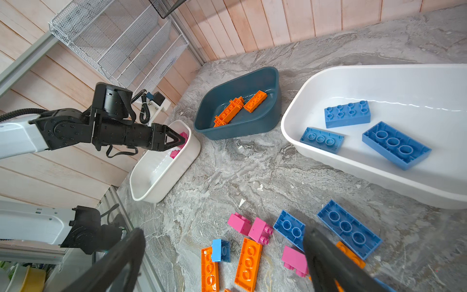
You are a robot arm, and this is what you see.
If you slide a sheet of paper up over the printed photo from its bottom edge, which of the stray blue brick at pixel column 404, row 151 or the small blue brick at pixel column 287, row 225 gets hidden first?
The small blue brick.
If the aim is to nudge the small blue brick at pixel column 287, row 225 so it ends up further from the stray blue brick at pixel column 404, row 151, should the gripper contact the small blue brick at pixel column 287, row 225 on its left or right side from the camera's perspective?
Right.
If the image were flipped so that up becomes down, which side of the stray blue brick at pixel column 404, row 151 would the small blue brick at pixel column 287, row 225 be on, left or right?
Left.
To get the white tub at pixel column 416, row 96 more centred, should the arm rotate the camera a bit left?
No.
